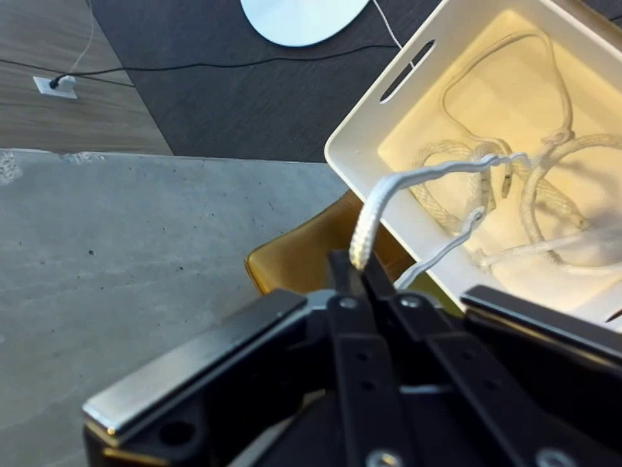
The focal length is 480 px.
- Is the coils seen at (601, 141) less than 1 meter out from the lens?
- yes
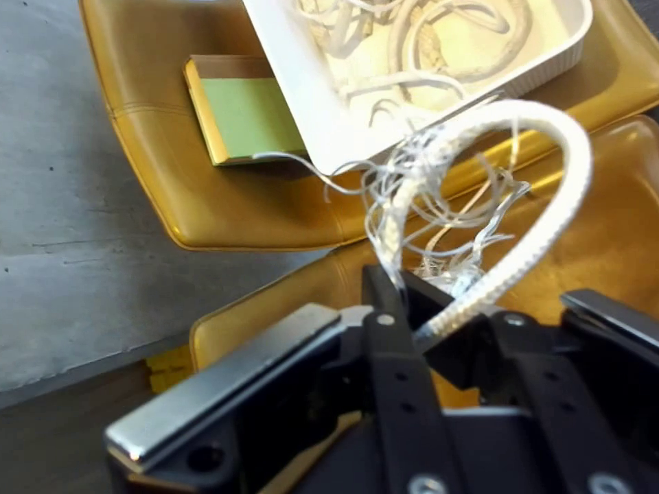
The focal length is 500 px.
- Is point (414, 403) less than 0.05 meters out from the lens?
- no
